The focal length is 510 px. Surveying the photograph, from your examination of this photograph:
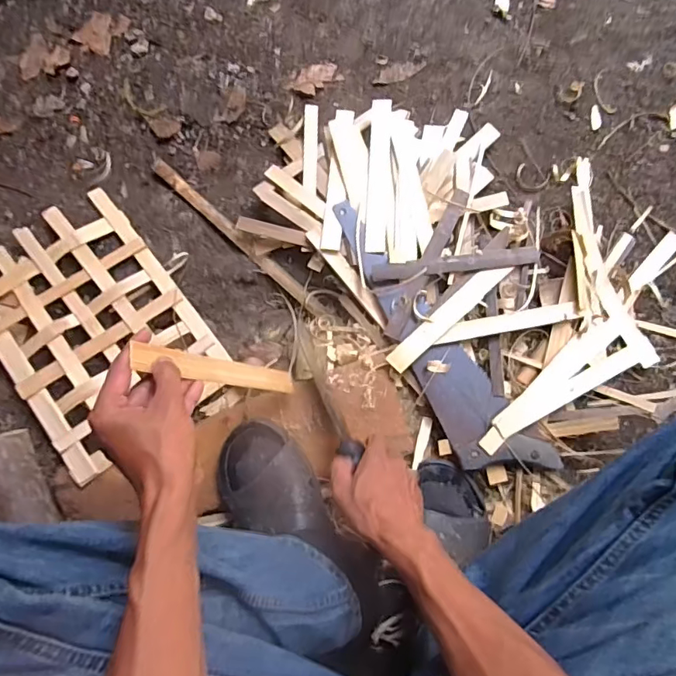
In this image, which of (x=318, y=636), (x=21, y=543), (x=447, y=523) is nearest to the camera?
(x=21, y=543)

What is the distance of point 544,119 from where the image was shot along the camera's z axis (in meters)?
0.71

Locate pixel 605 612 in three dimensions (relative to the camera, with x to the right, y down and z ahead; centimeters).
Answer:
(19.8, 20.1, 36.4)

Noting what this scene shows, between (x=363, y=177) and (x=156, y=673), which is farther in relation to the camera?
(x=363, y=177)

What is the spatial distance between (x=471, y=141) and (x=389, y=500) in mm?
510

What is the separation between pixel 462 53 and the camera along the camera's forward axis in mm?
750

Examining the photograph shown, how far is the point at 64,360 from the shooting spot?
0.69 m

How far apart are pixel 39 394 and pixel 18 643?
397 millimetres

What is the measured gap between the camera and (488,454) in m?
0.61

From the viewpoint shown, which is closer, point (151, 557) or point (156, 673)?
point (156, 673)

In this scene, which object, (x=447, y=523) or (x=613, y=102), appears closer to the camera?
(x=447, y=523)

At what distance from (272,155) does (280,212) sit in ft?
0.35

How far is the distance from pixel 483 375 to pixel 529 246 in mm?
186

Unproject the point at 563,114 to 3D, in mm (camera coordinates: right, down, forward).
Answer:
(332, -328, 713)

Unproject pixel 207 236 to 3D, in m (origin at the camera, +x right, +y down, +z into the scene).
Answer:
(-0.182, -0.146, 0.749)

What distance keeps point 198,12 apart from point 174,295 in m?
0.46

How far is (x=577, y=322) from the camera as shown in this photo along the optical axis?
0.64m

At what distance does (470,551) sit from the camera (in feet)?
1.92

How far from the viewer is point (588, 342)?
0.63 metres

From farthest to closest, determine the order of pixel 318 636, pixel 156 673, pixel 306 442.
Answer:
pixel 306 442, pixel 318 636, pixel 156 673

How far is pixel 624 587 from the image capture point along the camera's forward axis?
1.180ft

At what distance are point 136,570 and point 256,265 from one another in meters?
0.45

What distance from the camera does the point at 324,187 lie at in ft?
2.36
